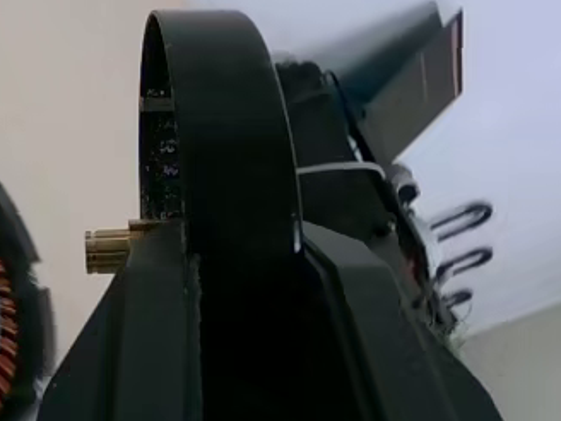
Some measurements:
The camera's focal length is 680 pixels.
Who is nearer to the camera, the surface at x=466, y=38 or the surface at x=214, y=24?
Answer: Going with the surface at x=214, y=24.
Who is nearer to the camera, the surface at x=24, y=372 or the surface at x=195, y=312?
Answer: Going with the surface at x=195, y=312.
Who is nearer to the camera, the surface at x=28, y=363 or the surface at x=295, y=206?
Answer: Going with the surface at x=295, y=206.
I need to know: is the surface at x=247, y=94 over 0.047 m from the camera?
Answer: yes
